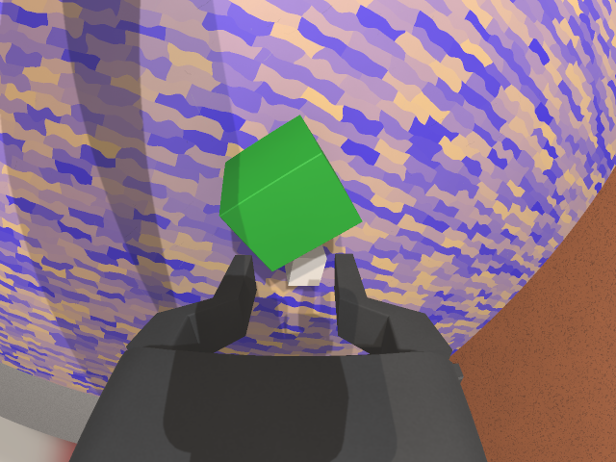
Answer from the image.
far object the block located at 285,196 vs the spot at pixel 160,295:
the spot at pixel 160,295
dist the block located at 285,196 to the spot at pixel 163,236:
12 cm
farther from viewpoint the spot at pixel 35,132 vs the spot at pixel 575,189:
the spot at pixel 575,189
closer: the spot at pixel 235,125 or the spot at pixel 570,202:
the spot at pixel 235,125
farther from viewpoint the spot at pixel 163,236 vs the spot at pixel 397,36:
the spot at pixel 163,236
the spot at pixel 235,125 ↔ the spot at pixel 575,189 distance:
34 cm
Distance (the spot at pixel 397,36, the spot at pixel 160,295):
25 cm
